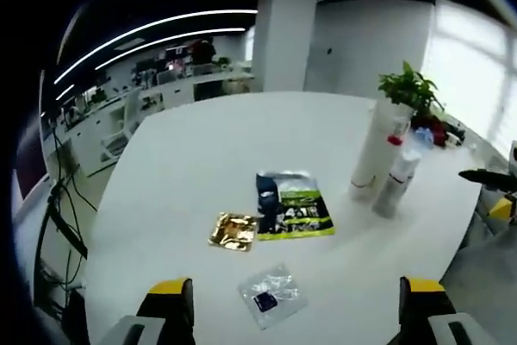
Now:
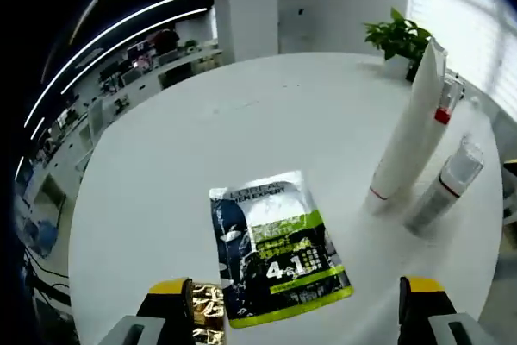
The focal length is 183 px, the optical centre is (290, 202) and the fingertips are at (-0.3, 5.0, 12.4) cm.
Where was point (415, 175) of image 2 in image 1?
[380, 179]
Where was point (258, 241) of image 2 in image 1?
[282, 197]
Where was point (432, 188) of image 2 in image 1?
[387, 181]
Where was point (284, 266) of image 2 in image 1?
[296, 211]
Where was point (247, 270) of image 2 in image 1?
[274, 210]
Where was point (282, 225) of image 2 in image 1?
[297, 193]
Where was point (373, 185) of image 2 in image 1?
[352, 179]
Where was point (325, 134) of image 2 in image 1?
[329, 154]
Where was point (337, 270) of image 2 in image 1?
[326, 218]
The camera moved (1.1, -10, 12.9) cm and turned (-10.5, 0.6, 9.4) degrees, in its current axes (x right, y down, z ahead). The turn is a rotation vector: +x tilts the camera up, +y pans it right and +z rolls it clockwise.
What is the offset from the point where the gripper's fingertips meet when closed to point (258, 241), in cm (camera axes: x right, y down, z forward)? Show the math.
Same point in image 1: (282, 197)
Lens distortion: small
With the camera's turn undone = (282, 197) rotated by (10.5, -0.6, -9.4) degrees = (276, 165)
Shift in y = 165 − 241 = -76 px
Pixels from centre = 165 − 202 = -37 px
Depth = (focal length × move down − pixels from centre × move ahead) / shift = (183 × (-10) − (-37) × 12.9) / (-76) = (-1830 − (-477.3)) / (-76) = -1352.7 / (-76) = 17.8 cm
Right of the camera ≈ -3.3 cm
Down from the camera ≈ 3.9 cm
From the fingertips = (right, down, depth) − fingertips = (-3.3, 3.9, 17.8) − (-0.3, 5.0, 12.4) = (-3.0, -1.1, 5.4) cm
If I closed now, would that point be between the fingertips? no
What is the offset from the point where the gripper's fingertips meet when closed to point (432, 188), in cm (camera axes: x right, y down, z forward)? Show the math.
Same point in image 1: (387, 181)
Lens distortion: too large to triangulate
Estimated depth ≈ 13.3 cm
Right of the camera ≈ 13.4 cm
Down from the camera ≈ -1.3 cm
From the fingertips = (right, down, depth) − fingertips = (13.4, -1.3, 13.3) − (-0.3, 5.0, 12.4) = (13.7, -6.3, 0.9) cm
If I closed now, would that point be between the fingertips? no
